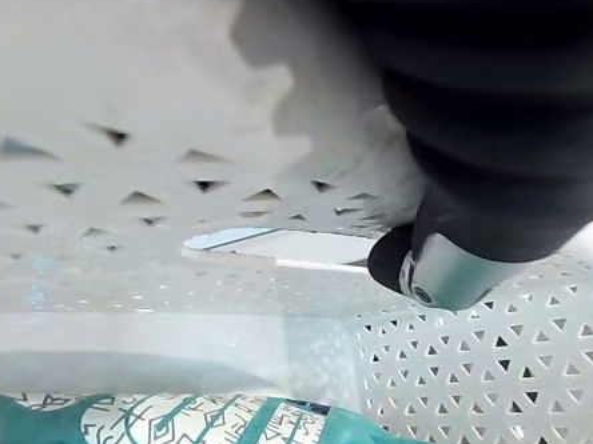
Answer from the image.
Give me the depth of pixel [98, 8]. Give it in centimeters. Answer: Maybe 4.2 centimeters.
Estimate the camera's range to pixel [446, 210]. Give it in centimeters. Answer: 7.1 centimeters.
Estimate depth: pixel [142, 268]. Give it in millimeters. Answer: It's roughly 137 millimeters from the lens.
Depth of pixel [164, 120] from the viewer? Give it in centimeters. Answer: Roughly 5.6 centimeters from the viewpoint.
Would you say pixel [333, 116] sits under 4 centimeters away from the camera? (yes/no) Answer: no
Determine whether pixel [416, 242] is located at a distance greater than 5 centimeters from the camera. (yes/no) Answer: yes
